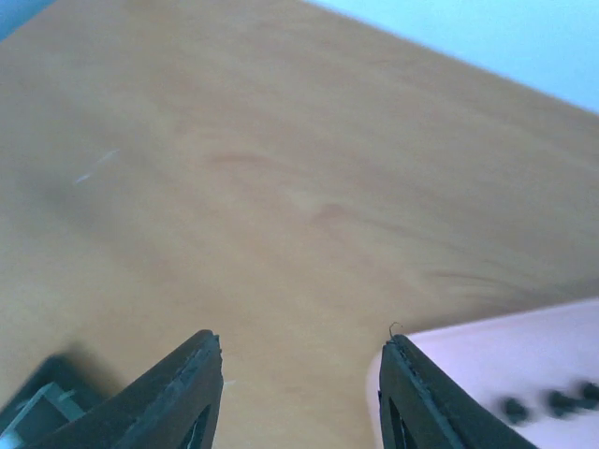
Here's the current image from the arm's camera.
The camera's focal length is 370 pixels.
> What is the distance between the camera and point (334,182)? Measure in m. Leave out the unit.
0.296
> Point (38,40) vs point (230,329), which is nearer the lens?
point (230,329)
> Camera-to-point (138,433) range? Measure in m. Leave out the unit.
0.051
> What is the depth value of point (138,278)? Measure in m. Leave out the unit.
0.278
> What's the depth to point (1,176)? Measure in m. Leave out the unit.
0.329
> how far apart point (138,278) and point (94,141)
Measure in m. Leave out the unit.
0.147
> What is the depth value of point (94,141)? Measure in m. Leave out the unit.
0.336
